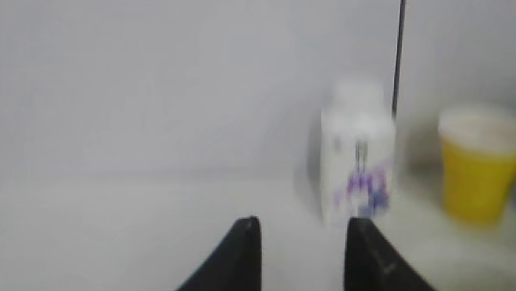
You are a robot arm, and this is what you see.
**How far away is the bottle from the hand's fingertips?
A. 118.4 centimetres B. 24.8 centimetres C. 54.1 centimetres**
B

